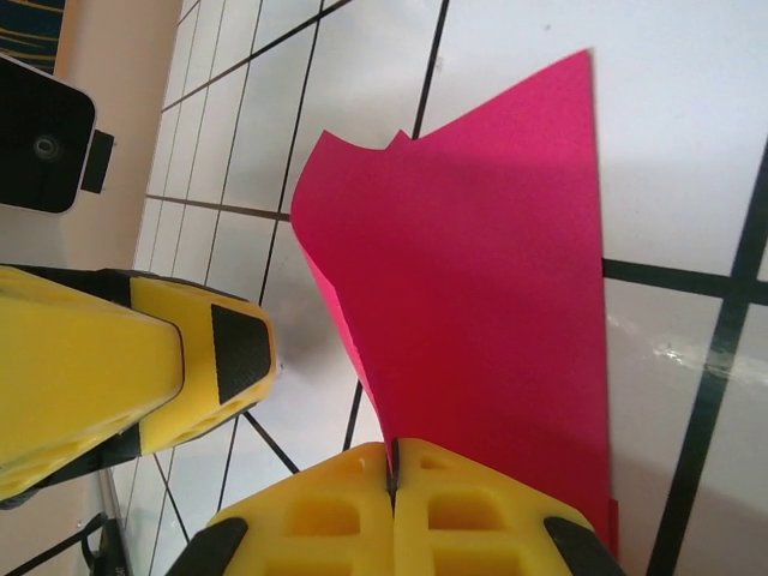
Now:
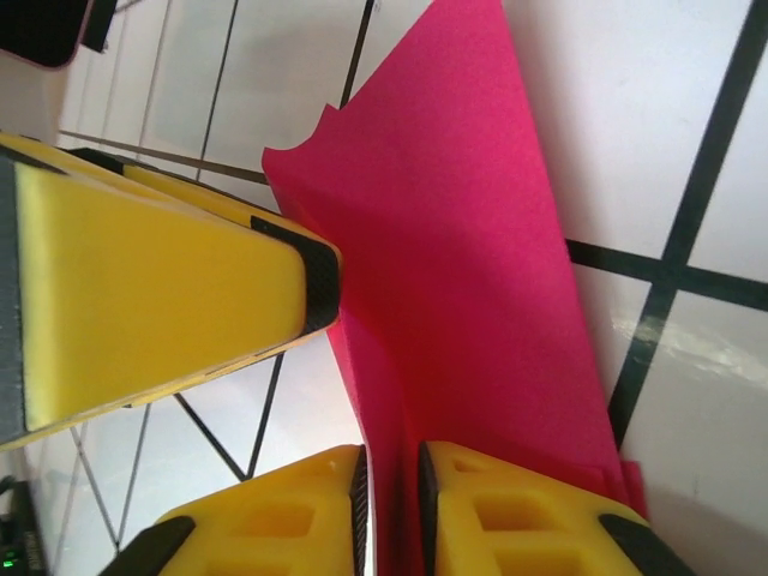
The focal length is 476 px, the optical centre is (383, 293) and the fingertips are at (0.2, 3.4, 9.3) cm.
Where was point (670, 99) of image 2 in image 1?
[724, 129]
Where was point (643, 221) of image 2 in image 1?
[709, 242]
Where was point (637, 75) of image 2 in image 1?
[691, 110]
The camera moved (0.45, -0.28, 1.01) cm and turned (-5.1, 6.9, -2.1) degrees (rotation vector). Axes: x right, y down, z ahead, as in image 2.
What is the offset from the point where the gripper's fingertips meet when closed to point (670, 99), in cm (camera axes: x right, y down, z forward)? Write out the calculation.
Same point in image 1: (724, 129)
Lens distortion: small, but the point shifts too little to triangulate reliably
Depth by eye ≈ 7.8 cm
Right of the camera = (x − centre x) × depth ÷ focal length = (670 − 383) × 7.8 ÷ 476 = 4.7 cm
Down from the camera = (y − centre y) × depth ÷ focal length = (99 − 293) × 7.8 ÷ 476 = -3.2 cm
Offset = (right, down, depth) − fingertips = (4.7, -3.2, 7.8) − (0.2, 3.4, 9.3) = (4.5, -6.6, -1.5) cm
If I closed now, would that point be between the fingertips? no
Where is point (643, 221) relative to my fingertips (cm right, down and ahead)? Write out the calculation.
Same point in image 1: (709, 242)
Lens distortion: small
Without the rotation = (709, 242) rotated by (5.1, -6.9, 2.1) degrees = (636, 214)
Disparity in x = 636 − 643 = -7 px, too small to triangulate
Depth by eye ≈ 7.9 cm
Right of the camera = (x − centre x) × depth ÷ focal length = (643 − 383) × 7.9 ÷ 476 = 4.3 cm
Down from the camera = (y − centre y) × depth ÷ focal length = (221 − 293) × 7.9 ÷ 476 = -1.2 cm
Offset = (right, down, depth) − fingertips = (4.3, -1.2, 7.9) − (0.2, 3.4, 9.3) = (4.1, -4.6, -1.4) cm
If I closed now, would that point be between the fingertips? no
